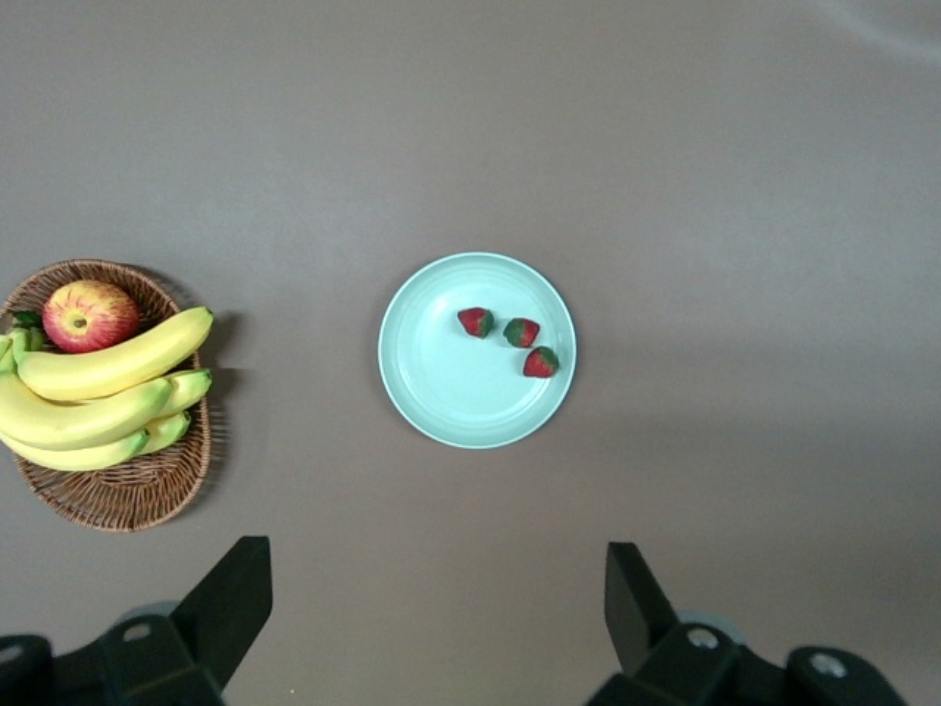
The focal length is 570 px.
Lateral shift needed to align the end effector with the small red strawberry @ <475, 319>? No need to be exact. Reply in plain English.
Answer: Something like 1 cm to the right.
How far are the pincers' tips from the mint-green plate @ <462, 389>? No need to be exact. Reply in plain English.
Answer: Estimated at 43 cm.
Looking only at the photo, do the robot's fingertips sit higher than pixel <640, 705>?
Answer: Yes.
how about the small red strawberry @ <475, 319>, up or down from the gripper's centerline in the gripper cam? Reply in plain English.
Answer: Up.
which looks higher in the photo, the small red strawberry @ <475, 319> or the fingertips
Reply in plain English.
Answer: In the photo, the small red strawberry @ <475, 319> appears higher than the fingertips.
